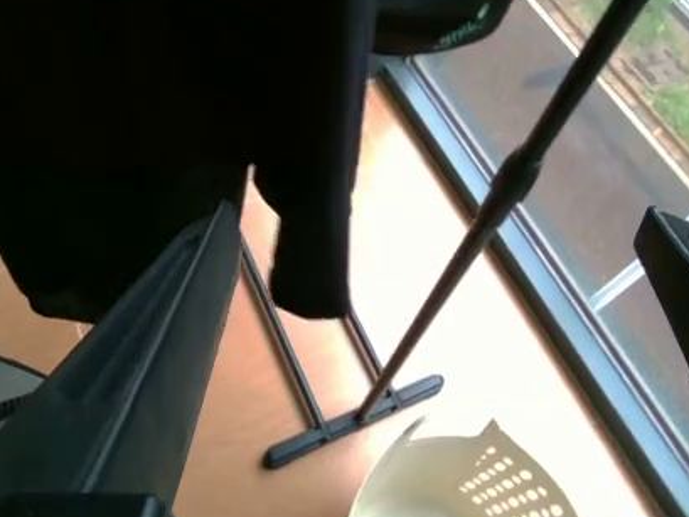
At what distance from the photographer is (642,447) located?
3.595 ft

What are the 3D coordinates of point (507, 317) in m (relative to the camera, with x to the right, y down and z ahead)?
(0.378, 0.136, 1.230)

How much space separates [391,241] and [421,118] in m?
0.378

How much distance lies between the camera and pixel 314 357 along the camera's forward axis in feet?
3.741

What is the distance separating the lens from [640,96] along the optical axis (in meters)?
0.988

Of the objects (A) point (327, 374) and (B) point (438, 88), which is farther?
(B) point (438, 88)

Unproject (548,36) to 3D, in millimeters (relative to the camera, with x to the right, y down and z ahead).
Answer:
(440, -482, 1129)

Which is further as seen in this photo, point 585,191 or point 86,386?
point 585,191

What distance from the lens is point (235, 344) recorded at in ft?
3.737

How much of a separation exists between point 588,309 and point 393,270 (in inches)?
18.77

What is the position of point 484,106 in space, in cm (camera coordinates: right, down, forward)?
(36.9, -40.2, 140.6)

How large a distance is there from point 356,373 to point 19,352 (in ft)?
2.086

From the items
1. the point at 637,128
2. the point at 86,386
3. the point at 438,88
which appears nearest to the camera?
the point at 86,386

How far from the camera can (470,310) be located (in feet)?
4.018

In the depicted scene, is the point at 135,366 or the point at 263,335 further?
the point at 263,335

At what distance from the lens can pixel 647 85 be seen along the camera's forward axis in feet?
3.159

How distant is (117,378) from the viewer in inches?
4.88

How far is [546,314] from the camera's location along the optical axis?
1.228m

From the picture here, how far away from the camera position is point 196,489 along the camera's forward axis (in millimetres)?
1002

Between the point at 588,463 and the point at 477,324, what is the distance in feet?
1.221

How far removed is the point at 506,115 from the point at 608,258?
1.444 feet

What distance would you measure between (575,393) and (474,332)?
0.262m

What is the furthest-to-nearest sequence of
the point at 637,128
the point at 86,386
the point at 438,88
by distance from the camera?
the point at 438,88 > the point at 637,128 > the point at 86,386
